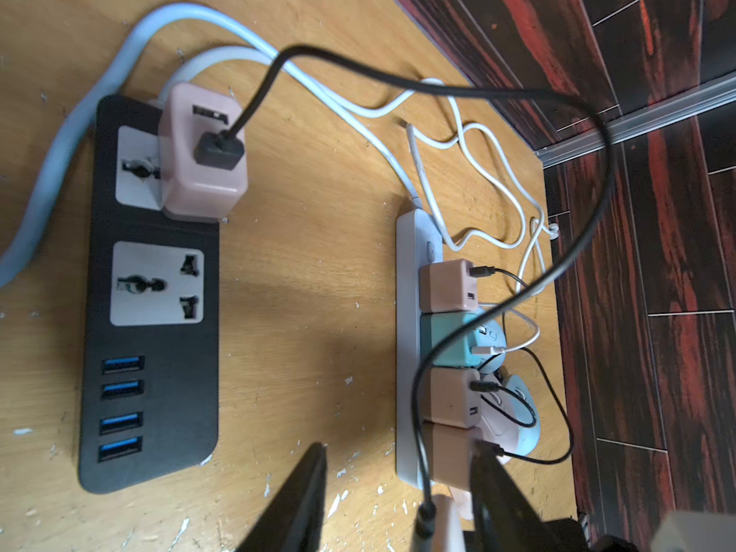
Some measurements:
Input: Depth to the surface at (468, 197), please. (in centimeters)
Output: 42.2
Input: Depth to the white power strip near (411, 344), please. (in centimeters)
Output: 27.0
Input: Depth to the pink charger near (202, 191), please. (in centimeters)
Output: 12.6
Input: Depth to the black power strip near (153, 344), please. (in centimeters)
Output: 14.5
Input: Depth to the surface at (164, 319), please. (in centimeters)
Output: 14.8
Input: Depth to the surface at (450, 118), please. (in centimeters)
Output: 41.6
